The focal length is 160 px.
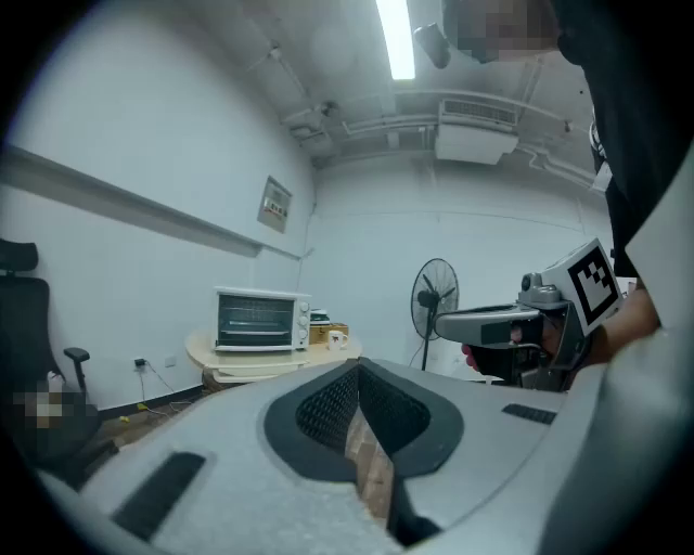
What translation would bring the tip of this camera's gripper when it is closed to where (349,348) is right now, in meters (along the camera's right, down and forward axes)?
(-0.014, 0.336, 0.742)

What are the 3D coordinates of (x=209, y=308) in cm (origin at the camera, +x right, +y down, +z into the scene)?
(-127.0, 28.1, 119.8)

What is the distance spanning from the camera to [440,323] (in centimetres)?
15.9

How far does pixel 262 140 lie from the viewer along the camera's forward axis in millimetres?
1350

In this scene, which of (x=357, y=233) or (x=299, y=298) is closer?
(x=299, y=298)

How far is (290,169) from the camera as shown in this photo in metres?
1.861

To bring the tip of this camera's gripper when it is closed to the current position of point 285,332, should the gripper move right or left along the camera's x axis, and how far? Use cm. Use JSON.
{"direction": "left", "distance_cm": 31.3}

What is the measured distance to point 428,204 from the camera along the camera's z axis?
1.916 meters

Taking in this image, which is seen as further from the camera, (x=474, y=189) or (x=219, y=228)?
(x=474, y=189)

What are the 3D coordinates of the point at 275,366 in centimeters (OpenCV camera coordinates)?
(-27.8, 33.4, 53.4)

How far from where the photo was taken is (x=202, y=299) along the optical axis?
44.51 inches

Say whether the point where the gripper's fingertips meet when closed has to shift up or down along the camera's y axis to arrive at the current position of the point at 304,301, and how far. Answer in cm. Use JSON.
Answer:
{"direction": "down", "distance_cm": 6.0}

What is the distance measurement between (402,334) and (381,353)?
362 mm

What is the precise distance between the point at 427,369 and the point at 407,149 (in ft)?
9.844

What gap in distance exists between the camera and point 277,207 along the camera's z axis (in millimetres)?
1772

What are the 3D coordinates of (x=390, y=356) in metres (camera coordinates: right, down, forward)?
(0.486, 0.960, 1.853)

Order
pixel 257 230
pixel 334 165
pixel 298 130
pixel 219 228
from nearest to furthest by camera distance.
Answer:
pixel 219 228
pixel 257 230
pixel 298 130
pixel 334 165

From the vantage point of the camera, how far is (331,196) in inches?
91.87

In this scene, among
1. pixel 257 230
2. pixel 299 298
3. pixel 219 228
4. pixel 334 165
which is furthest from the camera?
pixel 334 165

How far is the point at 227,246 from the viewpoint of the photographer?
1.347 metres

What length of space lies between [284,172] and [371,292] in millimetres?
1865

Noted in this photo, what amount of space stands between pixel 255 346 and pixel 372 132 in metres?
2.615

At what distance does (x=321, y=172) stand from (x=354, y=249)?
152.0cm

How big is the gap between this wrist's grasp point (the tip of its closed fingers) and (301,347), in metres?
0.717

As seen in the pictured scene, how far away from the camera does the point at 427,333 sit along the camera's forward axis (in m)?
1.474

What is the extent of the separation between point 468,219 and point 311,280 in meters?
2.227

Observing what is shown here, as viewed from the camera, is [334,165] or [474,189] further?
[334,165]
